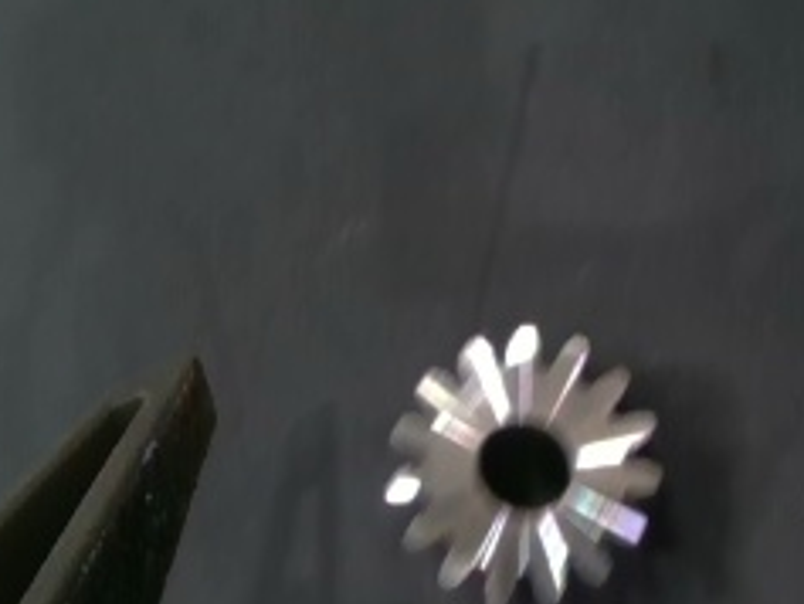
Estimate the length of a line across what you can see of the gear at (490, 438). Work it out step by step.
Actual size ≈ 3.8 cm
Opposite edges: (423, 376), (603, 542)
Apparent size = √((603 − 423)² + (542 − 376)²) = 245 px
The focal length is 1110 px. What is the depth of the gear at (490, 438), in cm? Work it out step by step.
Depth = focal length × actual size ÷ apparent size = 1110 × 3.8 ÷ 245 = 17.2 cm
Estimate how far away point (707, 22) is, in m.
0.196
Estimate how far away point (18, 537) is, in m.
0.093
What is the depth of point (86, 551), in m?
0.092
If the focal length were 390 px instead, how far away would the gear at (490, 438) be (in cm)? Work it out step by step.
Depth = focal length × actual size ÷ apparent size = 390 × 3.8 ÷ 245 = 6.0 cm
